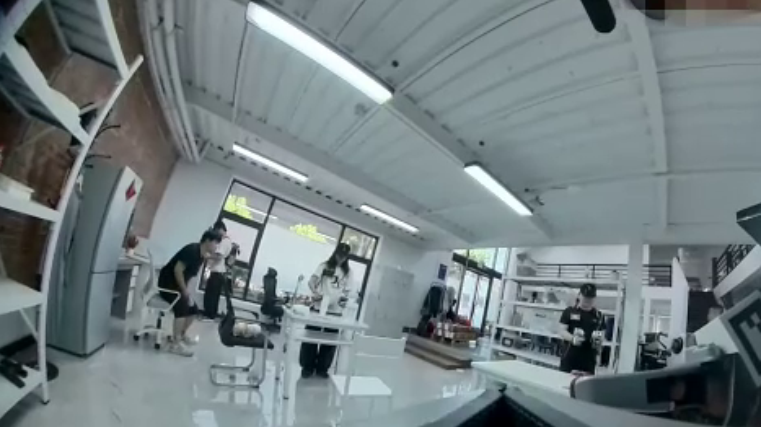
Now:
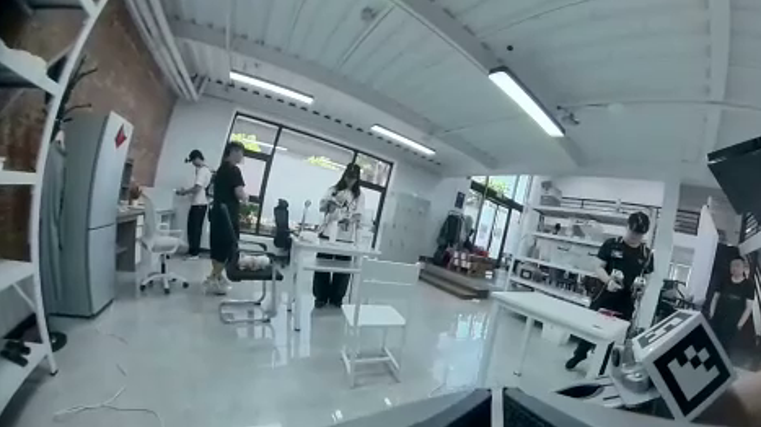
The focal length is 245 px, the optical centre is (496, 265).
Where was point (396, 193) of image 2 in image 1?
[381, 266]
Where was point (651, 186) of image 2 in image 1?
[617, 250]
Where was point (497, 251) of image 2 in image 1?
[480, 320]
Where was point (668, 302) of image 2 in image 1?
[651, 354]
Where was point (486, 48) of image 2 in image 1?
[461, 143]
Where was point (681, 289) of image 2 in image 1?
[663, 340]
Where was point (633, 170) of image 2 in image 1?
[599, 237]
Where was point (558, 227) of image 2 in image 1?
[534, 295]
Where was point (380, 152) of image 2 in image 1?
[366, 227]
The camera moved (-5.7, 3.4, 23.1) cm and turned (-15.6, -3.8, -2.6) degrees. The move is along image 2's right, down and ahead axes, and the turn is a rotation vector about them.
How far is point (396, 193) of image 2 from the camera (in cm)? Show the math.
Same point in image 1: (381, 266)
Lens distortion: small
Without the rotation = (381, 266) rotated by (15.6, 3.8, 2.6) degrees = (398, 194)
Shift in x = 398 - 396 = 2 px, too small to triangulate
Depth ≈ 472.7 cm
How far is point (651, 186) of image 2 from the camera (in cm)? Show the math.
Same point in image 1: (617, 250)
Lens distortion: too large to triangulate
Depth ≈ 408.1 cm
